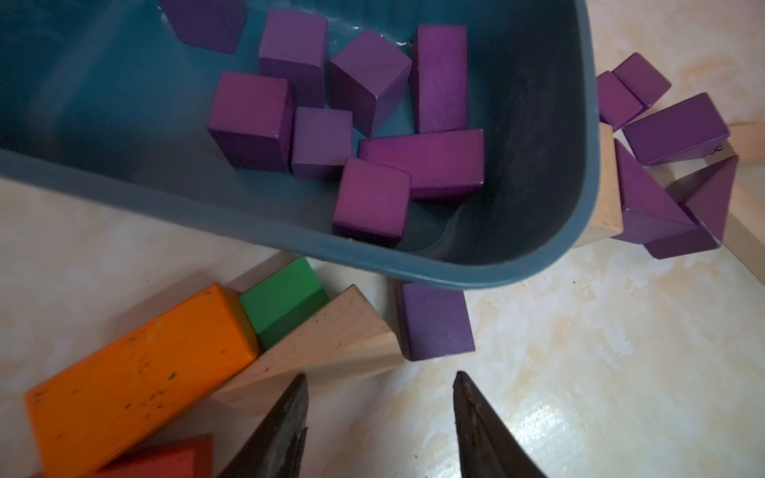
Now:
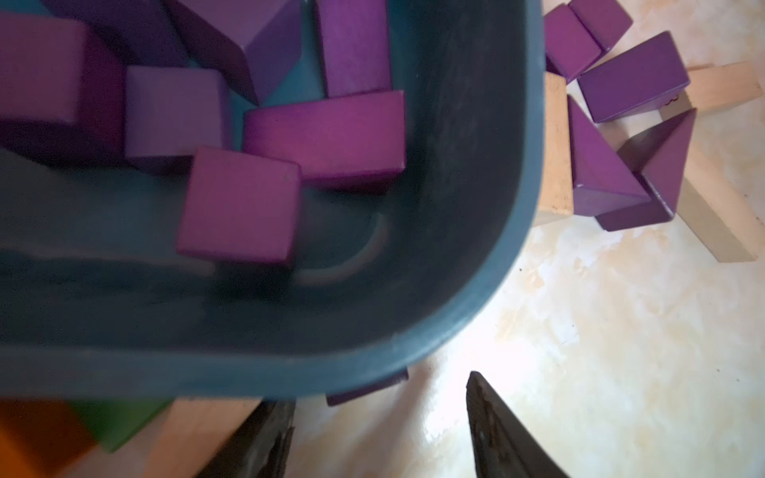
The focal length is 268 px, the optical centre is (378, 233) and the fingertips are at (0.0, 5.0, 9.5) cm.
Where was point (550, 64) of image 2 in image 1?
[599, 115]
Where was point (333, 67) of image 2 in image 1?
[424, 112]
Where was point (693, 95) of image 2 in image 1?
[736, 146]
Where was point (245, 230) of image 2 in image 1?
[376, 213]
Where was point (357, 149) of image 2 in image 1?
[446, 169]
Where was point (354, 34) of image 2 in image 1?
[442, 90]
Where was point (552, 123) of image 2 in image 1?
[603, 157]
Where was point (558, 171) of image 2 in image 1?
[608, 196]
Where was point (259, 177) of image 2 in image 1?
[385, 180]
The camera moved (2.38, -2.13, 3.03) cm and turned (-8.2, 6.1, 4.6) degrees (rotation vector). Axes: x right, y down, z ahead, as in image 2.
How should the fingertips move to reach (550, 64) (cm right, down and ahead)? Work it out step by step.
Match in image 1: (599, 115)
Lens distortion: small
Without the rotation = (599, 115) rotated by (8.2, -6.1, -4.6) degrees = (558, 61)
Disparity in x = 558 - 550 = 8 px, too small to triangulate
Depth ~ 11.9 cm
Right of the camera ~ 7.7 cm
Down from the camera ~ -7.1 cm
From the fingertips = (right, down, depth) - fingertips = (7.7, -7.1, 11.9) - (0.0, 5.0, 9.5) = (7.7, -12.1, 2.4) cm
Between the fingers? no
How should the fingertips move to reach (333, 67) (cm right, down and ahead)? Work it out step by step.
Match in image 1: (424, 112)
Lens distortion: small
Without the rotation = (424, 112) rotated by (8.2, -6.1, -4.6) degrees = (385, 62)
Disparity in x = 385 - 333 = 52 px
Pixels from centre = 385 - 378 = 7 px
Depth = (focal length * move right - pixels from centre * move ahead) / disparity = (268 * 2.38 - 7 * 3.03) / 52 = (637.84 - 21.21) / 52 = 616.63 / 52 = 11.9 cm
Right of the camera ~ -2.0 cm
Down from the camera ~ -6.9 cm
From the fingertips = (right, down, depth) - fingertips = (-2.0, -6.9, 11.9) - (0.0, 5.0, 9.5) = (-2.0, -11.9, 2.4) cm
Between the fingers? no
